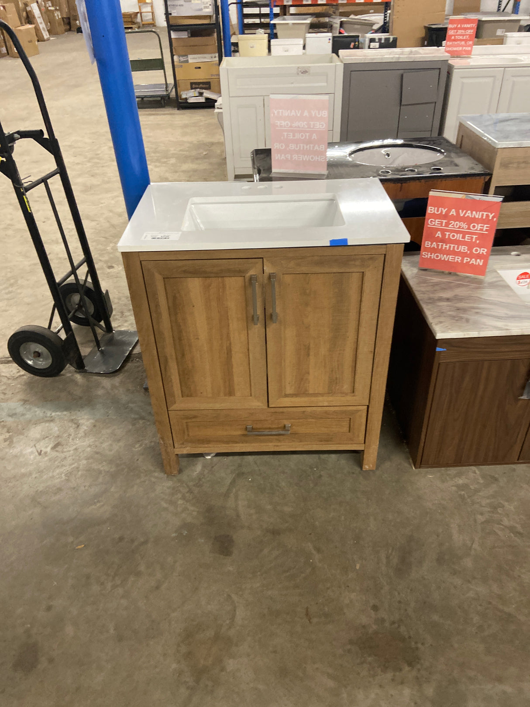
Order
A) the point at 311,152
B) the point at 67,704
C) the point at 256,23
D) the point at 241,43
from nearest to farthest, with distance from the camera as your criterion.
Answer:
1. the point at 67,704
2. the point at 311,152
3. the point at 241,43
4. the point at 256,23

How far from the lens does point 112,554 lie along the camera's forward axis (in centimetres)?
174

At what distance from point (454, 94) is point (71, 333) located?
3.12 meters

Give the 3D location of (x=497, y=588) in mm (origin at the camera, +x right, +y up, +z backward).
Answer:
(706, -713, -1583)

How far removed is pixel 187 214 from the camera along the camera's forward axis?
5.62 ft

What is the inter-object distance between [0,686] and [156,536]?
58 centimetres

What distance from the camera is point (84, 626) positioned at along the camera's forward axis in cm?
154

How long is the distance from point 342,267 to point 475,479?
99 cm

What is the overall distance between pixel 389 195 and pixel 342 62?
2.03 metres

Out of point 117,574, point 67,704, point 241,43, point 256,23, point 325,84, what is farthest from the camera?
point 256,23

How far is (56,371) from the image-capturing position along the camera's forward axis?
2.45 metres

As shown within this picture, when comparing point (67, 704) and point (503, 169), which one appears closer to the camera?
point (67, 704)

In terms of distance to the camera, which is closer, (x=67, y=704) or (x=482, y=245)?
(x=67, y=704)

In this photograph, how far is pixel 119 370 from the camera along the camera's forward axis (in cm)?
258

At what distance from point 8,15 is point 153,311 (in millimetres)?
11582

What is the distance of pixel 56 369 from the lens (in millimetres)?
2447

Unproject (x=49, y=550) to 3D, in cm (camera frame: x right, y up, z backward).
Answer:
(-72, -66, -176)

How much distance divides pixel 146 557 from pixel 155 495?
26cm

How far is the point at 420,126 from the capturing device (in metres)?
3.83

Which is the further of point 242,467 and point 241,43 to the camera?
point 241,43

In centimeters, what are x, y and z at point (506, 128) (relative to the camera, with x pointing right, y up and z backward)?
(105, 98, -226)

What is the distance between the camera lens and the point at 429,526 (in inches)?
69.9

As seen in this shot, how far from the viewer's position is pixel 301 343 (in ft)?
5.54
